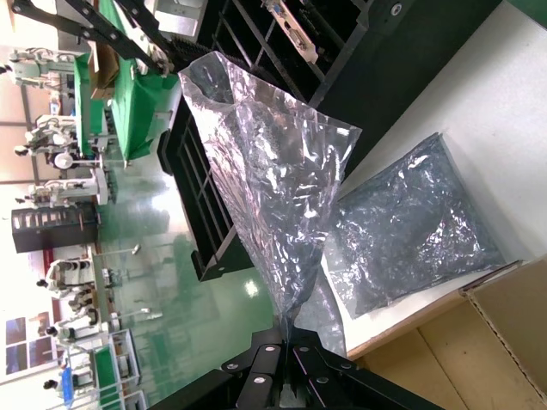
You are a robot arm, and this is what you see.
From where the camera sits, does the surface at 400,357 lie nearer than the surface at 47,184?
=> yes
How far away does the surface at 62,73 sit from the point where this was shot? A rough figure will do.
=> approx. 502cm
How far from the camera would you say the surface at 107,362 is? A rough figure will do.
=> approx. 548cm
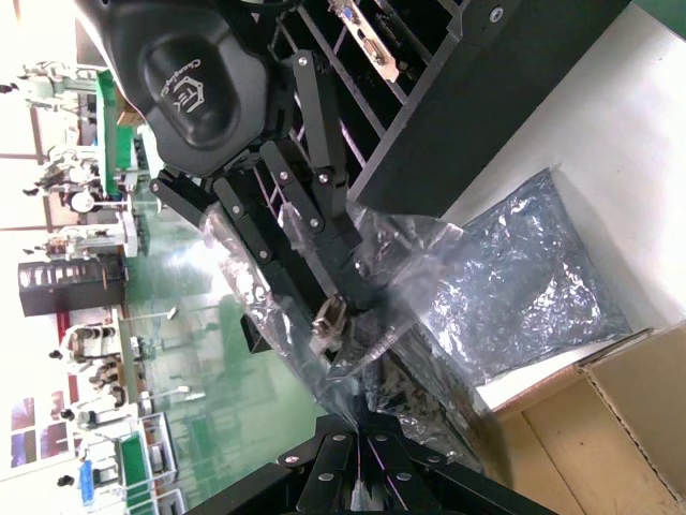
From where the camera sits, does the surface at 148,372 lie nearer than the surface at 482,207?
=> no
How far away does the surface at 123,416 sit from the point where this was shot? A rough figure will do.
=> approx. 578cm
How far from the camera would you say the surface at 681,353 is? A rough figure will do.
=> approx. 26cm
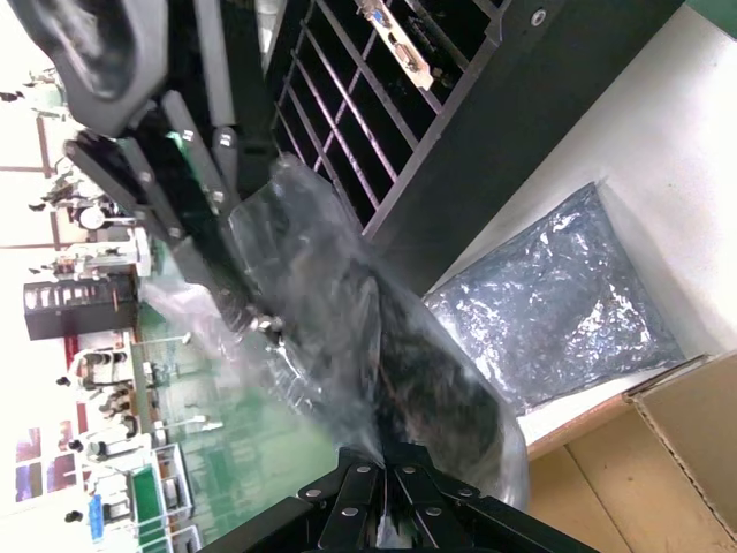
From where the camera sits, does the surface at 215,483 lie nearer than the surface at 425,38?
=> no
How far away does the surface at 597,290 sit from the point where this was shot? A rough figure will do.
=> approx. 39cm
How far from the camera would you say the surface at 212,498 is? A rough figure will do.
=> approx. 497cm
